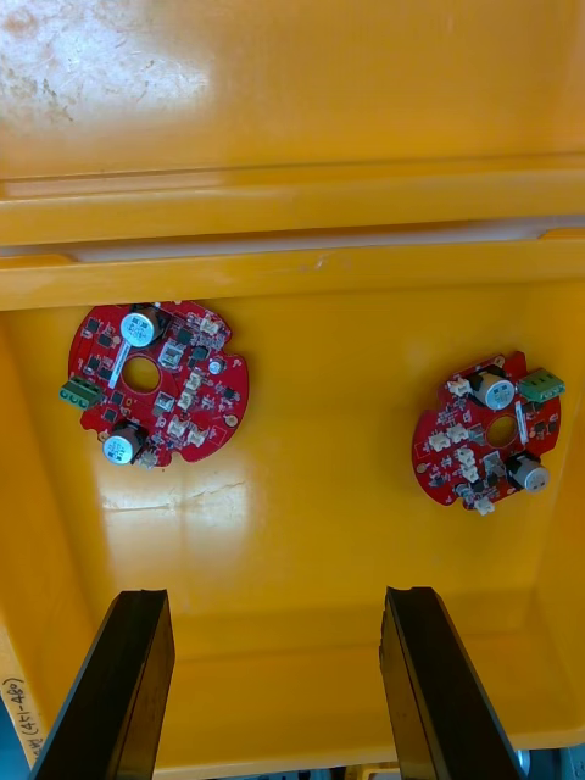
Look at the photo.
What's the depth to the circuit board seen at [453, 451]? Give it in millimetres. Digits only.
258
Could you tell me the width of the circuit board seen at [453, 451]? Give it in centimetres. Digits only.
8.6
